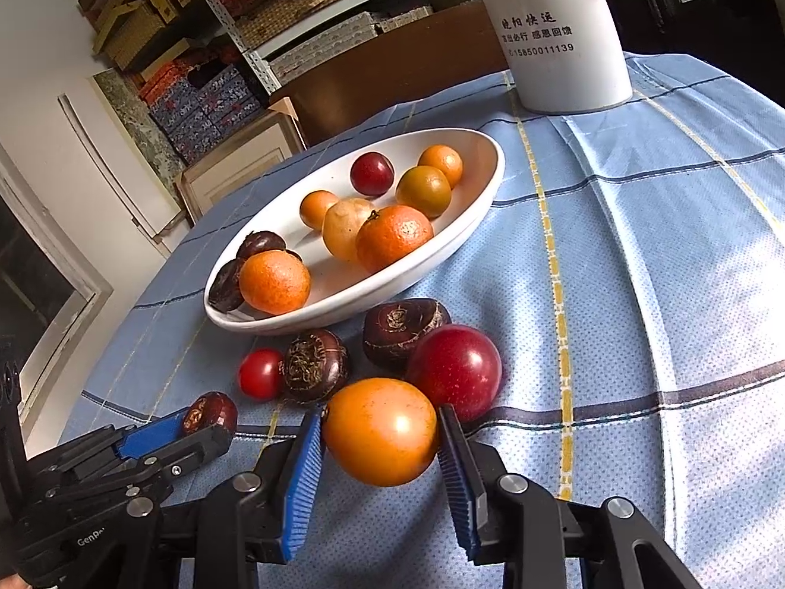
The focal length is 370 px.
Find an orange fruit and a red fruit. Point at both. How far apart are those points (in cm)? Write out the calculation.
Orange fruit: pixel (275, 280), depth ≈ 21.5 cm
Red fruit: pixel (453, 363), depth ≈ 13.0 cm
Difference across the image ≈ 9.9 cm
Depth difference = 21.5 − 13.0 = 8.5 cm
Total distance = √(difference across the image² + depth difference²) = √(9.9² + 8.5²) = 13.0 cm
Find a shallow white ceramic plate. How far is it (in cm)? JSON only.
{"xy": [334, 304], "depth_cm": 17.9}
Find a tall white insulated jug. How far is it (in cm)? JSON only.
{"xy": [558, 63], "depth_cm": 26.3}
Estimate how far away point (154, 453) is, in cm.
14.9
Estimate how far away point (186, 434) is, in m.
0.180
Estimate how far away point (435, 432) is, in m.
0.112
